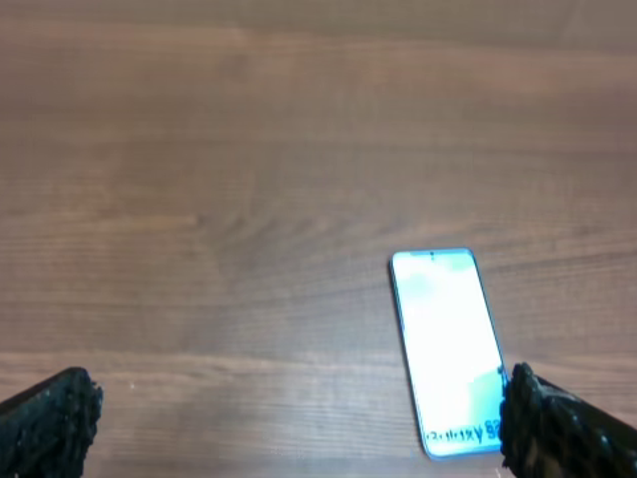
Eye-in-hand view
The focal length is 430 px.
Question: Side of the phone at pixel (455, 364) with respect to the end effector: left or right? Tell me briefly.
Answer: Right!

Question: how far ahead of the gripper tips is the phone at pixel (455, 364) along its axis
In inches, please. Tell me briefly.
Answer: Approximately 7 inches.

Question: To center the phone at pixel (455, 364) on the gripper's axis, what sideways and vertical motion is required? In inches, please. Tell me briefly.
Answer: Shift 5 inches to the right and 6 inches down.

